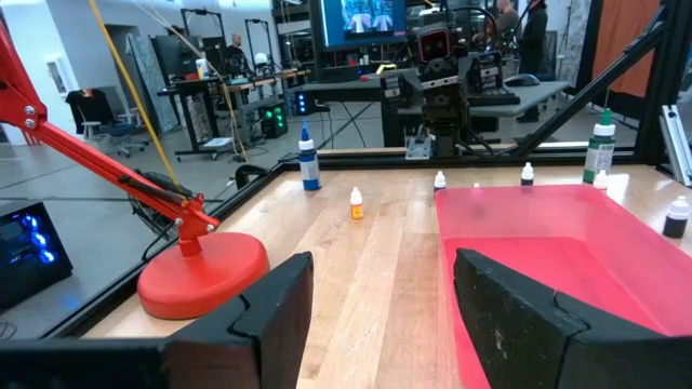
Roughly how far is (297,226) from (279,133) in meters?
3.317

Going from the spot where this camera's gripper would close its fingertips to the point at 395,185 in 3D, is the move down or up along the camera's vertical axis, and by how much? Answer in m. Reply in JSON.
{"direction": "up", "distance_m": 0.043}

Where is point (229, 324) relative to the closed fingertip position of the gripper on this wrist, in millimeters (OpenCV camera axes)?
(-31, 3, -48)

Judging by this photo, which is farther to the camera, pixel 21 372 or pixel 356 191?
pixel 356 191

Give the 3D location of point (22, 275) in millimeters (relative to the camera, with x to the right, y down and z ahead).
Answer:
(-1606, 378, 1703)

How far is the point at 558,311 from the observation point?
0.065 metres

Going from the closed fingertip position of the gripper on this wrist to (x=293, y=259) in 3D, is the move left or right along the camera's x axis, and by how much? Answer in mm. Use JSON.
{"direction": "left", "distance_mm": 25}

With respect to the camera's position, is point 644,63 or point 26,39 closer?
point 644,63

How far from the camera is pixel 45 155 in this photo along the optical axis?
4.143 metres

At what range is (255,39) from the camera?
3872 mm

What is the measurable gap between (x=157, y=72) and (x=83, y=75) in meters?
0.950

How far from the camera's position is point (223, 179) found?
9.008ft

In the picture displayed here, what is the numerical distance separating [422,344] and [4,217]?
7.118ft

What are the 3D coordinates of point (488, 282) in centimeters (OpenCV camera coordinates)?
(3.3, 2.0, 8.3)

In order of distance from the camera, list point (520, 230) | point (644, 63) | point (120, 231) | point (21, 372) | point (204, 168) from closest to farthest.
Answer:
point (21, 372) < point (520, 230) < point (644, 63) < point (120, 231) < point (204, 168)

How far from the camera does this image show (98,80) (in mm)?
3846

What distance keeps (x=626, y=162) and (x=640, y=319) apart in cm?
47.7

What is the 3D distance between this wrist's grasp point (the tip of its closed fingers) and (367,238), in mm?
377

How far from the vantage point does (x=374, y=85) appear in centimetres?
125.9

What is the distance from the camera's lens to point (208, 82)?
322.2cm

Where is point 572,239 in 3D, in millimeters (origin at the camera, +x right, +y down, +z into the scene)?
(275, 51, 427)

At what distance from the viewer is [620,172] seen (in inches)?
24.26

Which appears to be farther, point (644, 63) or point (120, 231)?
point (120, 231)

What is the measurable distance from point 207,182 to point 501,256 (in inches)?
104.48

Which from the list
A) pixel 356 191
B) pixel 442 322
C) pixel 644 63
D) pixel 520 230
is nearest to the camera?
pixel 442 322

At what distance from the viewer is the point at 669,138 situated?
57.3cm

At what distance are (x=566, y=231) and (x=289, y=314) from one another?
457 mm
